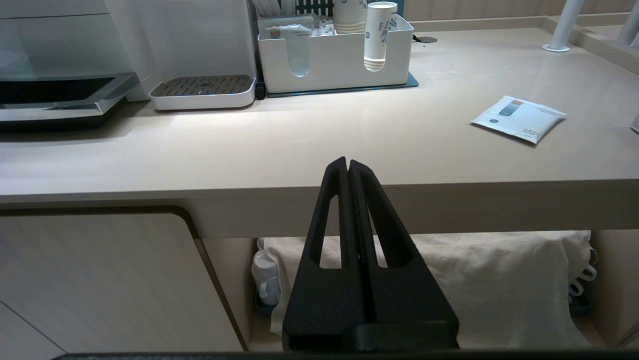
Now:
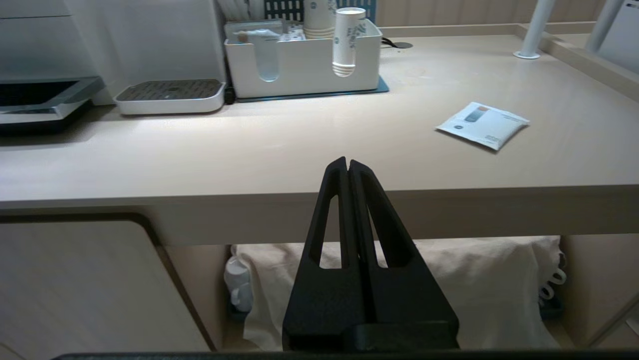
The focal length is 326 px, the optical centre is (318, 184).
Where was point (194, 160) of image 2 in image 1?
[232, 154]
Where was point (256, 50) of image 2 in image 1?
[288, 45]
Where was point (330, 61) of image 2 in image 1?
[361, 55]
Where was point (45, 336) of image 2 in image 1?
[82, 325]
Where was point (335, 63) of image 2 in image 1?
[366, 57]
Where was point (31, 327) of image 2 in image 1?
[70, 316]
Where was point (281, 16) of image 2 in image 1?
[310, 11]
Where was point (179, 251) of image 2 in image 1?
[214, 244]
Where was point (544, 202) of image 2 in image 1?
[585, 196]
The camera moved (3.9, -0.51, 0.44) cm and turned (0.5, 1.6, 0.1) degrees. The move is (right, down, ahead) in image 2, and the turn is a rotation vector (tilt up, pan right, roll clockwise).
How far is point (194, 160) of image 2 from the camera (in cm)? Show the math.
Same point in image 1: (232, 154)
Lens distortion: small
Without the rotation = (232, 154) rotated by (-0.5, -1.6, -0.1) degrees = (222, 157)
Parallax in x = 222 - 194 = 28 px
Pixels from centre = 222 - 318 = -96 px
Depth = (focal length × move right - pixels from centre × move ahead) / parallax = (326 × 3.9 - (-96) × 0.44) / 28 = (1271.4 - (-42.24)) / 28 = 1313.64 / 28 = 46.9 cm
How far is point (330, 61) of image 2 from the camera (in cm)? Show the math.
Same point in image 1: (361, 55)
Lens distortion: small
Without the rotation = (361, 55) rotated by (-0.5, -1.6, -0.1) degrees = (351, 59)
Parallax in x = 351 - 330 = 21 px
Pixels from centre = 351 - 318 = 33 px
Depth = (focal length × move right - pixels from centre × move ahead) / parallax = (326 × 3.9 - 33 × 0.44) / 21 = (1271.4 - 14.52) / 21 = 1256.88 / 21 = 59.9 cm
